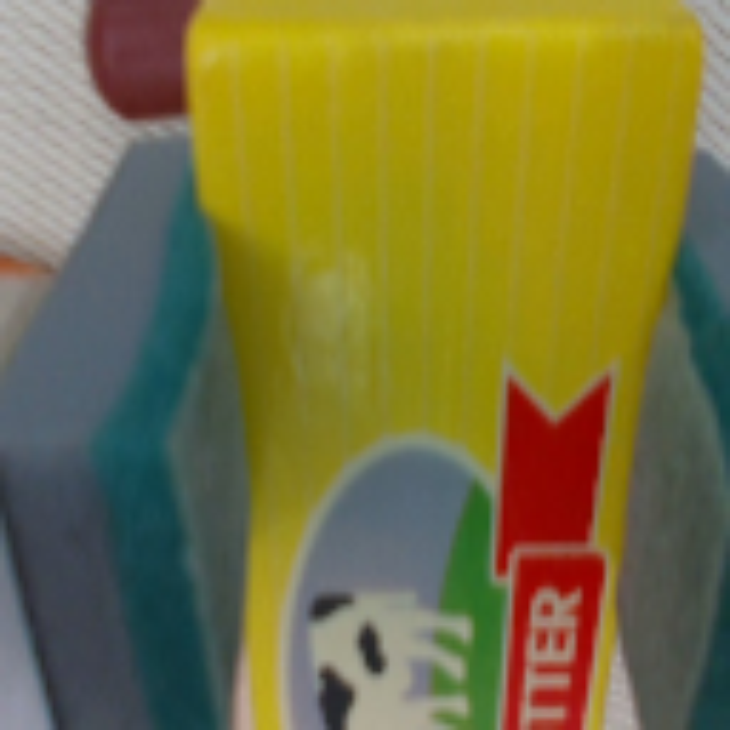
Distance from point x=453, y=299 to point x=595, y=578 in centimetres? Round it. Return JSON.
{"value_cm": 3}
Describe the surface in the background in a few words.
A pale surface with fine ridges
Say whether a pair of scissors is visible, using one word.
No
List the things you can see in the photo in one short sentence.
There is a toy butter block with a cow picture, two padded gripper fingers and a dark red rounded object.
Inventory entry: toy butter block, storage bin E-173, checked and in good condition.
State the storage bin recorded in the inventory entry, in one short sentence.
The storage bin is E-173.
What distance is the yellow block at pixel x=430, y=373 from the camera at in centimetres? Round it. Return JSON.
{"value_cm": 8}
